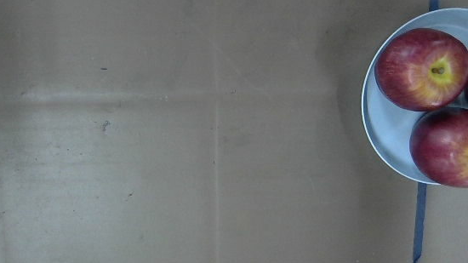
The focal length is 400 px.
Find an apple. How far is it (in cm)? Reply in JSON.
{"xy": [421, 67], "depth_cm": 35.5}
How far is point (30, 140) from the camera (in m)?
0.434
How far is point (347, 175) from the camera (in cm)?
44.3
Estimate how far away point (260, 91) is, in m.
0.427
